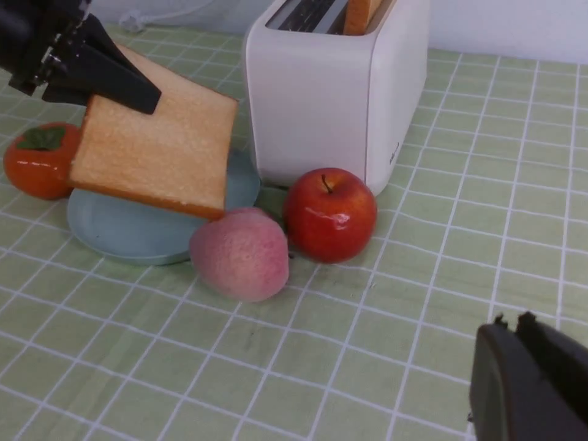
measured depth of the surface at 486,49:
75 centimetres
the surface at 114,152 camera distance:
39 centimetres
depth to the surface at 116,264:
51 centimetres
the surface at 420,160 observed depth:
59 centimetres
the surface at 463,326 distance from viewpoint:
43 centimetres
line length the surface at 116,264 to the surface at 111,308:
5 centimetres
